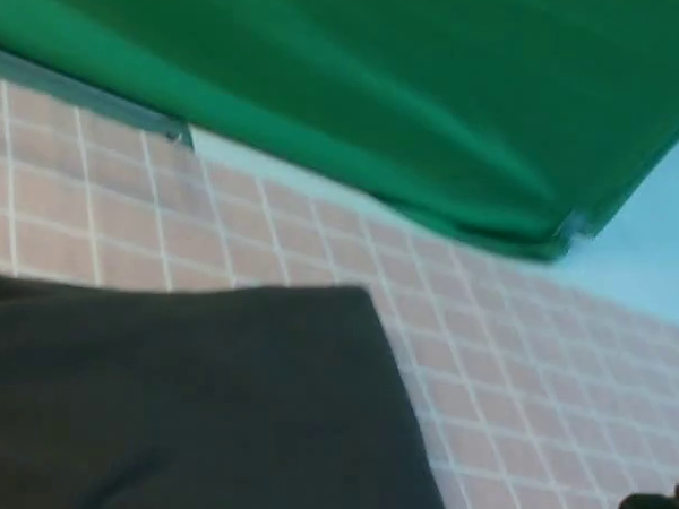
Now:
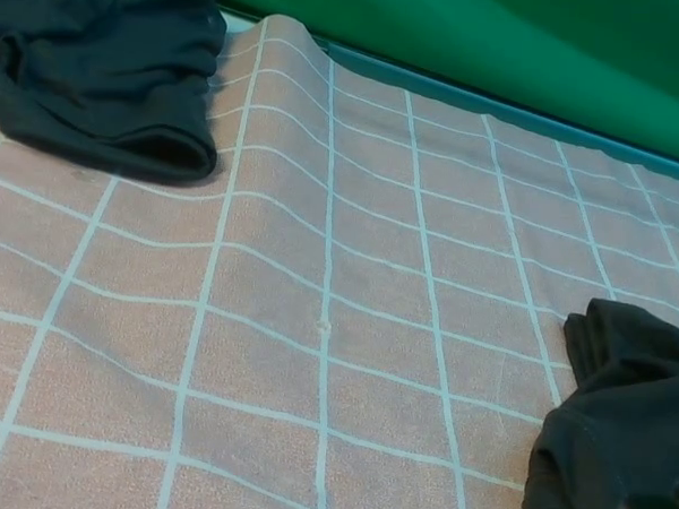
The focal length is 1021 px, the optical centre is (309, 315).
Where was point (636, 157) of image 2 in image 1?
[86, 98]
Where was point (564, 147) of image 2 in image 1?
[10, 93]
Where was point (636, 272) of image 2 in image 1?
[48, 243]
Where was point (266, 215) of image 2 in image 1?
out of view
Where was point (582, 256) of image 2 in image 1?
out of view
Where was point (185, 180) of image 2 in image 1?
out of view
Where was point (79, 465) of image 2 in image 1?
out of view
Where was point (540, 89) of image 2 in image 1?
out of view
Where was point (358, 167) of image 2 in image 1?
out of view
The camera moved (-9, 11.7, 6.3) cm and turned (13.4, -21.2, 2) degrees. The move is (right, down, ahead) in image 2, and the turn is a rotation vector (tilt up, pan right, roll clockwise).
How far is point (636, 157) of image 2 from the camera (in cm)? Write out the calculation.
Same point in image 1: (86, 98)
Lens distortion: small
Without the rotation = (86, 98) rotated by (-13.4, 21.2, -2) degrees = (468, 345)
Shift in y = 345 - 157 = 188 px
Pixels from centre = 345 - 315 = 30 px
Depth = (focal length * move down - pixels from centre * move ahead) / shift = (1021 * 11.7 - 30 * 6.3) / 188 = (11945.7 - 189) / 188 = 11756.7 / 188 = 62.5 cm
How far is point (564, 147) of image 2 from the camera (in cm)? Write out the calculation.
Same point in image 1: (10, 93)
Lens distortion: small
Without the rotation = (10, 93) rotated by (-13.4, 21.2, -2) degrees = (397, 345)
Shift in y = 345 - 147 = 198 px
Pixels from centre = 345 - 315 = 30 px
Depth = (focal length * move down - pixels from centre * move ahead) / shift = (1021 * 11.7 - 30 * 6.3) / 198 = (11945.7 - 189) / 198 = 11756.7 / 198 = 59.4 cm
